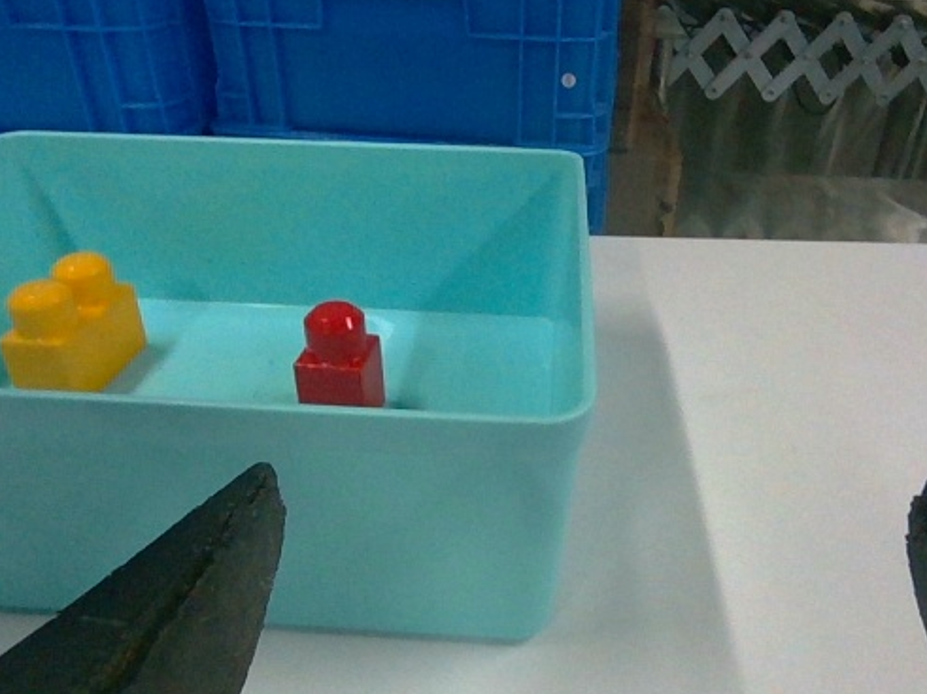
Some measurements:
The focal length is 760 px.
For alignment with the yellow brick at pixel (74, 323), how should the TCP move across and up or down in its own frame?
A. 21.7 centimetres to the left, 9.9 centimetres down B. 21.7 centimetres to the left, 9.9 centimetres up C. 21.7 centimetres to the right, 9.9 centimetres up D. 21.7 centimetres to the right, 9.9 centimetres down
A. 21.7 centimetres to the left, 9.9 centimetres down
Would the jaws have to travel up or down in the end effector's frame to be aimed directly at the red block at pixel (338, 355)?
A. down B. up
A. down
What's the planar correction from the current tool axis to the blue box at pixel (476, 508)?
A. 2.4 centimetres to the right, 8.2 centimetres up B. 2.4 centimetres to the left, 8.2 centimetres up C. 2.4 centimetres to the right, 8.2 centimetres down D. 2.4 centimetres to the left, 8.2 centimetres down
D. 2.4 centimetres to the left, 8.2 centimetres down
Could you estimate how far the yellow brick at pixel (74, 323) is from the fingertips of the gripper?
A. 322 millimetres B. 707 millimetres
A. 322 millimetres
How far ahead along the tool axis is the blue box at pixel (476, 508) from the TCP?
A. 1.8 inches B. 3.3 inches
B. 3.3 inches
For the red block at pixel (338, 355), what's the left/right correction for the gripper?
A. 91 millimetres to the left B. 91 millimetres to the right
A. 91 millimetres to the left
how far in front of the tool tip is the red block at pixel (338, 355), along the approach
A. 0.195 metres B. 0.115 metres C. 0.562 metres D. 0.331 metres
A. 0.195 metres
